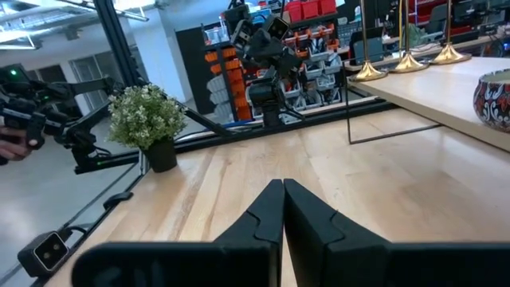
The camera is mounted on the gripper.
### How far left or right of the fingertips is the patterned bowl near (x=494, y=96) in cm? Tell me briefly.
Roughly 15.3 cm right.

### To aim at the patterned bowl near (x=494, y=96), must I shift up or down in what my camera sees? Tell me briefly.
Up from the camera's view.

